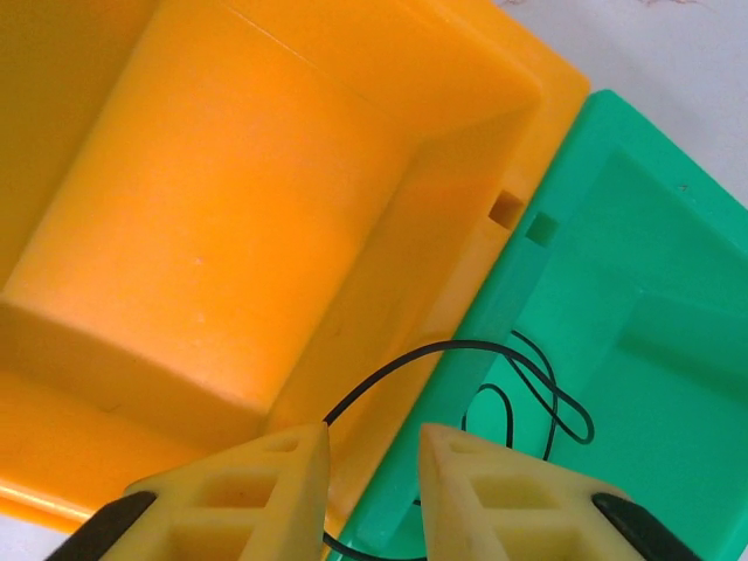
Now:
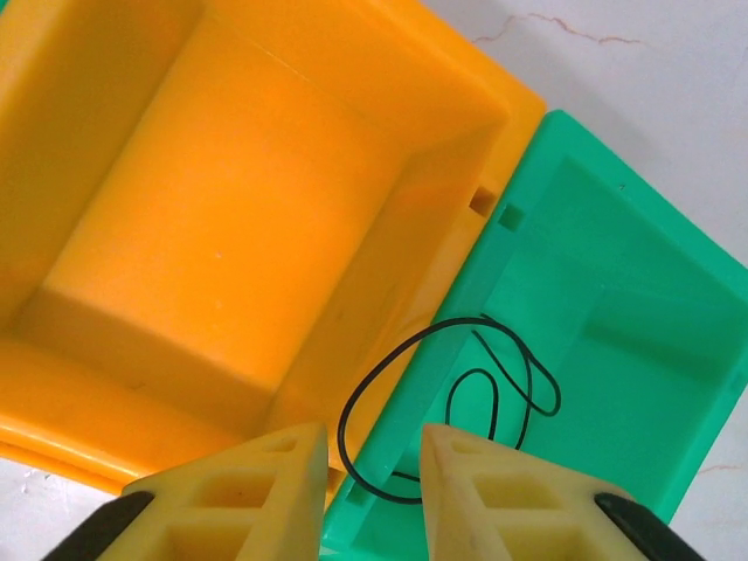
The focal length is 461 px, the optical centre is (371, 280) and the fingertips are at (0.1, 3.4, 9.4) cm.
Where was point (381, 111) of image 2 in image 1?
[386, 93]
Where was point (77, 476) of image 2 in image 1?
[34, 519]
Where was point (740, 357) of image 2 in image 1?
out of view
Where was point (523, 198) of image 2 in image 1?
[558, 203]
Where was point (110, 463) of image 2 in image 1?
[70, 508]
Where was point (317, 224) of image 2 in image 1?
[312, 225]
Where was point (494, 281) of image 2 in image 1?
[521, 305]
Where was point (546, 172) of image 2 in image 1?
[588, 170]
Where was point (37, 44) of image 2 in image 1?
out of view
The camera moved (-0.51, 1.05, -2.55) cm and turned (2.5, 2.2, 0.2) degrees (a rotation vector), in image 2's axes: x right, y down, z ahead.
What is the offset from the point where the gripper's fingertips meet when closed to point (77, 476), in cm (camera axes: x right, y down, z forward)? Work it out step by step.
Match in image 1: (34, 519)
Lens distortion: small
Without the rotation = (34, 519) rotated by (-2.5, -2.2, -0.2) degrees = (-2, 554)
Shift in x = -2 - 77 = -79 px
Pixels from centre = -2 - 371 = -373 px
Depth = (focal length · move right - pixels from centre · move ahead) / shift = (461 · (-0.51) - (-373) · (-2.55)) / (-79) = (-235.11 - 951.15) / (-79) = -1186.26 / (-79) = 15.0 cm
Right of the camera ≈ -9.7 cm
Down from the camera ≈ 6.5 cm
From the fingertips = (right, down, depth) - fingertips = (-9.7, 6.5, 15.0) - (0.1, 3.4, 9.4) = (-9.8, 3.1, 5.6) cm
Is that point where the fingertips would close? no
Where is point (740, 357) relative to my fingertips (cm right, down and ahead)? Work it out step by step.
Match in image 1: out of view, so can't triangulate
Depth by eye ≈ 16.2 cm
Right of the camera = (x - centre x) · depth / focal length = (740 - 371) · 16.2 / 461 = 13.0 cm
Down from the camera = (y - centre y) · depth / focal length = (357 - 280) · 16.2 / 461 = 2.7 cm
From the fingertips = (right, down, depth) - fingertips = (13.0, 2.7, 16.2) - (0.1, 3.4, 9.4) = (12.9, -0.7, 6.8) cm
Is that point where the fingertips would close? no
